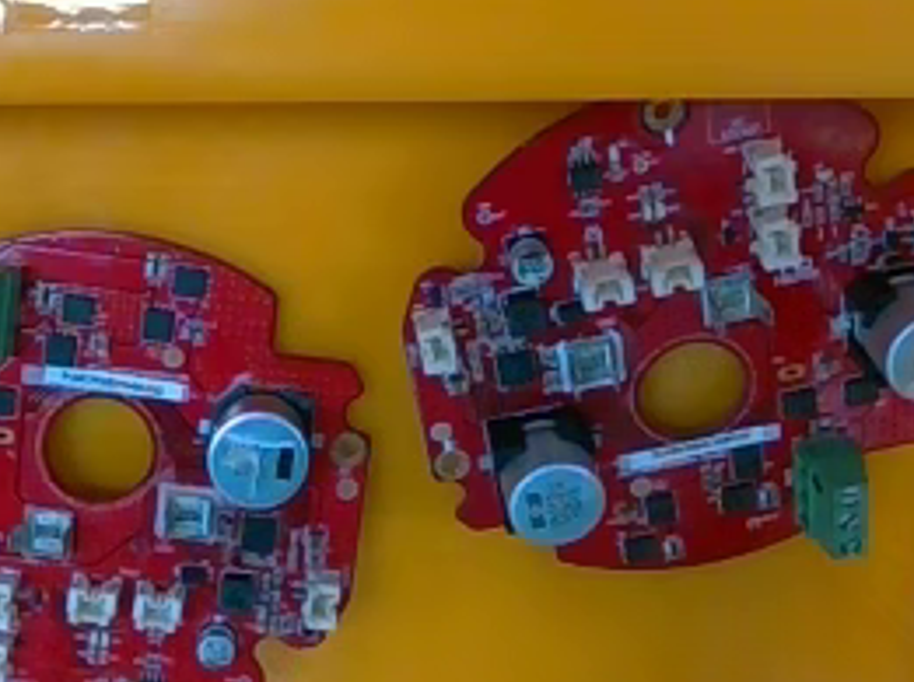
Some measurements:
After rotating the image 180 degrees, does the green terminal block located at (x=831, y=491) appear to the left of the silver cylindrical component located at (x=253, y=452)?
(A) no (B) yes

B

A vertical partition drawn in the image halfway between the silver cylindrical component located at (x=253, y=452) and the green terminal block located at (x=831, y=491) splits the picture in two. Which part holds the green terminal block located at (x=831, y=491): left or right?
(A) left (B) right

B

